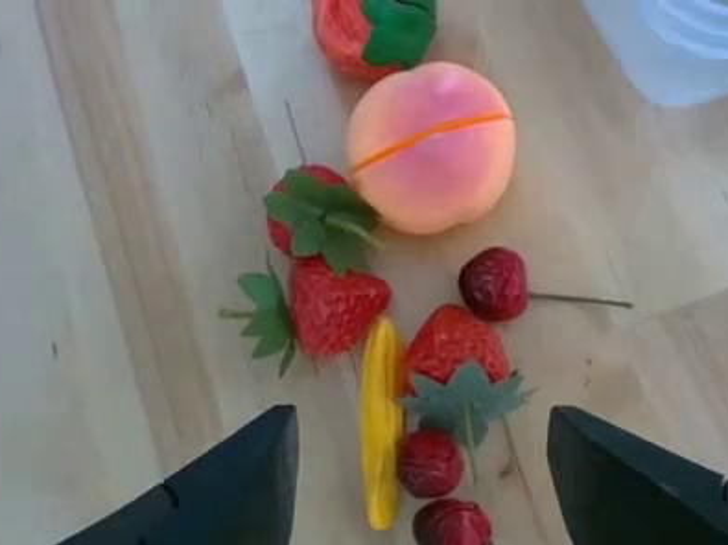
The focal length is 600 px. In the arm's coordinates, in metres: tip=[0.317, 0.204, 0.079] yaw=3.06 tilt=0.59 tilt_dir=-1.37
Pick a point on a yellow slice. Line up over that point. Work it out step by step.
Yellow slice: at (382, 417)
Where the gripper would land: (463, 442)
Gap right in the picture ≈ -0.026 m
Gap up in the picture ≈ 0.008 m
Picture right, in the arm's axes = (cos(yaw), sin(yaw)) = (cos(3.06), sin(3.06)) = (-0.997, 0.082)
Picture up, in the arm's axes = (-sin(yaw), cos(yaw)) = (-0.082, -0.997)
Move = gap right × picture right + gap up × picture up = -0.026 × (-0.997, 0.082) + 0.008 × (-0.082, -0.997) = (0.025, -0.010) m
Goal = tip + move = (0.317, 0.204) + (0.025, -0.010) = (0.342, 0.194) m
Distance to move = √(0.025² + (-0.010)²) = 0.027 m
Lined up before moving (within 0.02 m)? 0.027 ≥ 0.02, so no
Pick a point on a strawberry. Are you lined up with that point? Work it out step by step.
Strawberry: at (334, 306)
Where the gripper would land: (463, 442)
Gap right in the picture ≈ -0.037 m
Gap up in the picture ≈ 0.040 m
Picture right, in the arm's axes = (cos(yaw), sin(yaw)) = (cos(3.06), sin(3.06)) = (-0.997, 0.082)
Picture up, in the arm's axes = (-sin(yaw), cos(yaw)) = (-0.082, -0.997)
Move = gap right × picture right + gap up × picture up = -0.037 × (-0.997, 0.082) + 0.040 × (-0.082, -0.997) = (0.034, -0.043) m
Goal = tip + move = (0.317, 0.204) + (0.034, -0.043) = (0.351, 0.161) m
Distance to move = √(0.034² + (-0.043)²) = 0.055 m
Lined up (within 0.02 m)? 0.055 ≥ 0.02, so no
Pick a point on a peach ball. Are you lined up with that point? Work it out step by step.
Peach ball: at (432, 127)
Where the gripper would land: (463, 442)
Gap right in the picture ≈ -0.006 m
Gap up in the picture ≈ 0.087 m
Picture right, in the arm's axes = (cos(yaw), sin(yaw)) = (cos(3.06), sin(3.06)) = (-0.997, 0.082)
Picture up, in the arm's axes = (-sin(yaw), cos(yaw)) = (-0.082, -0.997)
Move = gap right × picture right + gap up × picture up = -0.006 × (-0.997, 0.082) + 0.087 × (-0.082, -0.997) = (-0.001, -0.087) m
Goal = tip + move = (0.317, 0.204) + (-0.001, -0.087) = (0.316, 0.117) m
Distance to move = √((-0.001)² + (-0.087)²) = 0.087 m
Lined up (within 0.02 m)? 0.087 ≥ 0.02, so no
